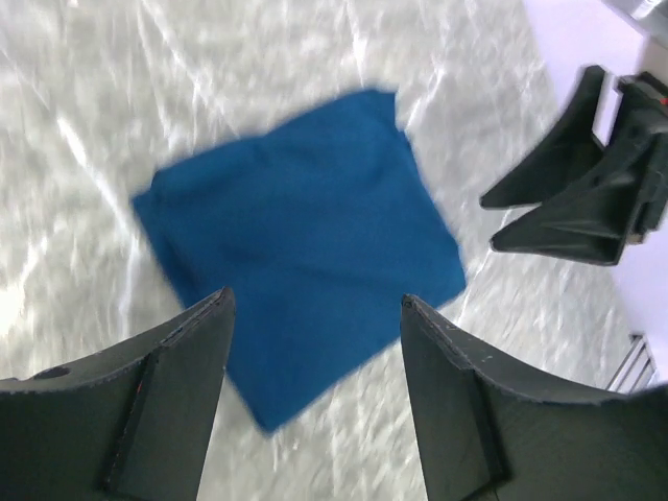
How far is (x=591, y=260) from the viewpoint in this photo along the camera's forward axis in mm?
281

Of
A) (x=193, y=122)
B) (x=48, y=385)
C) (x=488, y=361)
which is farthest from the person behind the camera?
(x=193, y=122)

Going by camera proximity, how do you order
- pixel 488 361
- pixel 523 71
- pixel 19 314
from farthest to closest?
pixel 523 71 → pixel 19 314 → pixel 488 361

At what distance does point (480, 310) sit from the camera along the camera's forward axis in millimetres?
464

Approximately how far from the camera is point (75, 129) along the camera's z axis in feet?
0.853

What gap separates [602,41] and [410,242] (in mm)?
460

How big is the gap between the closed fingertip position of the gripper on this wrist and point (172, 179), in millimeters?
185

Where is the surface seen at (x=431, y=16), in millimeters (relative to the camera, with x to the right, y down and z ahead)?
(116, -278, 475)

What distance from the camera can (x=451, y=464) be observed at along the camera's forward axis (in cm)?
8.5

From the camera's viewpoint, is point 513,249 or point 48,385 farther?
point 513,249

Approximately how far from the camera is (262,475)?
30.3 cm

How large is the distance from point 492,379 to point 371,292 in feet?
0.900

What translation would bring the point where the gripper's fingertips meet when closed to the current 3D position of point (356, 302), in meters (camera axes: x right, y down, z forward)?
(0.026, 0.023, 0.191)

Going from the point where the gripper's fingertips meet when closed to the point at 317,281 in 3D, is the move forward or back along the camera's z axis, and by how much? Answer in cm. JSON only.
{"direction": "forward", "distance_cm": 17.6}

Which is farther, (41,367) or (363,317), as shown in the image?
(363,317)

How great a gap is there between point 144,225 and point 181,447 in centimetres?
20.7

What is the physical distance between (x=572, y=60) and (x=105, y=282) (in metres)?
0.676

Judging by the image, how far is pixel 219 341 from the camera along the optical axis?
13.1cm

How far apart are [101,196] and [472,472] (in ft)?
0.887

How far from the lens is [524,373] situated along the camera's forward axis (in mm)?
79

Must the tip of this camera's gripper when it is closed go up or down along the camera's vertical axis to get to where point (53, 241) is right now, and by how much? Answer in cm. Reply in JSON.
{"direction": "up", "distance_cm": 2.5}

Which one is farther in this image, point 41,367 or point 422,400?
point 41,367

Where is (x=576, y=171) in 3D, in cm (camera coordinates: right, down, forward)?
(18.4, -6.1, 30.5)

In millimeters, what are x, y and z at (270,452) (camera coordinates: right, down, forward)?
(-47, 151, 308)

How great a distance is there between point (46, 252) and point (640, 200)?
357 mm

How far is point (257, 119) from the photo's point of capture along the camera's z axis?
0.333 meters

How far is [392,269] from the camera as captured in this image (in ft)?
1.184
